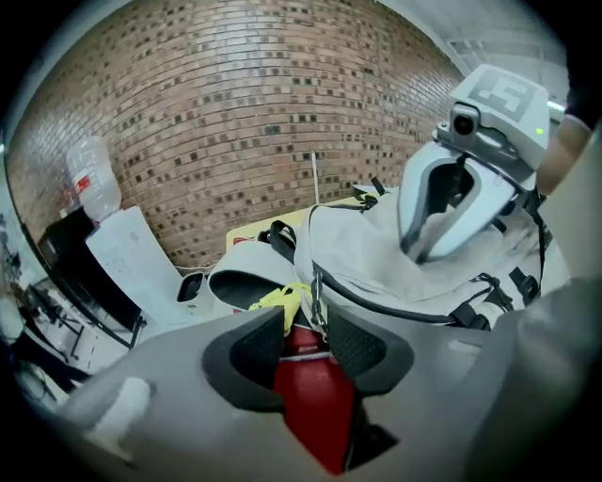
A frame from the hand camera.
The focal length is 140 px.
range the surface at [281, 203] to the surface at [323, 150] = 0.47 m.
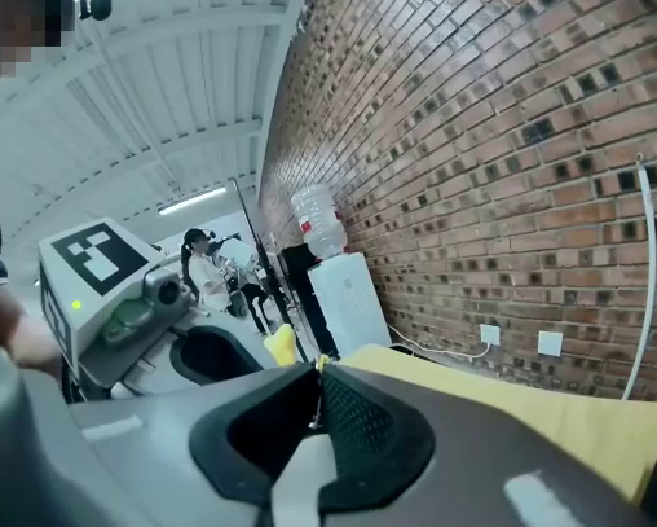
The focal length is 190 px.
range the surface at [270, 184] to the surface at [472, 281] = 2.74 m.
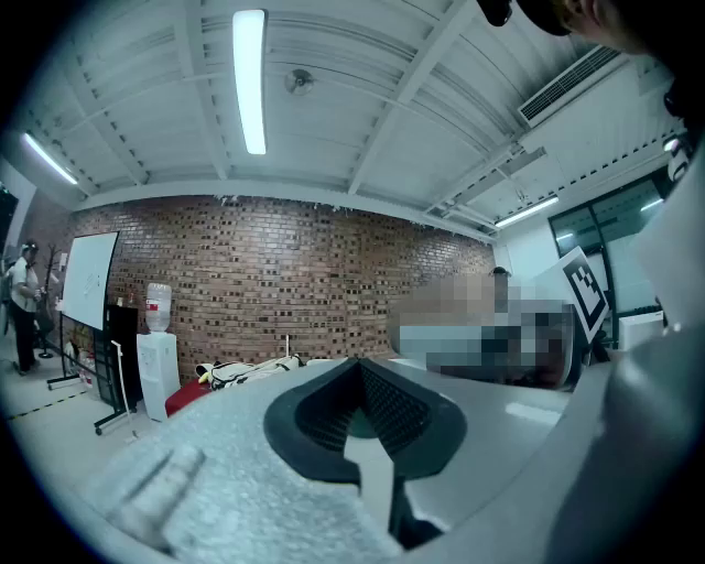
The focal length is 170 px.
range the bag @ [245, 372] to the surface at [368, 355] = 1.42 m.
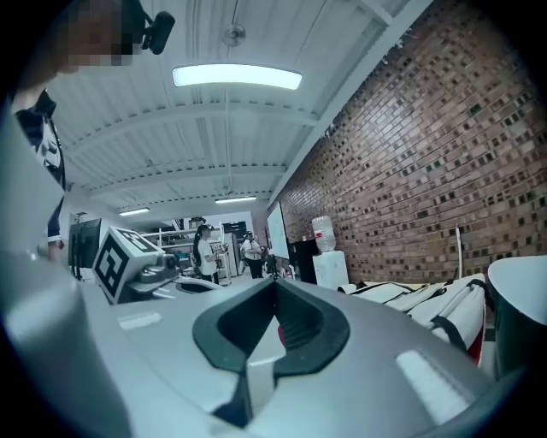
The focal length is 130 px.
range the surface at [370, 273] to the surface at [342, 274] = 0.32 m.
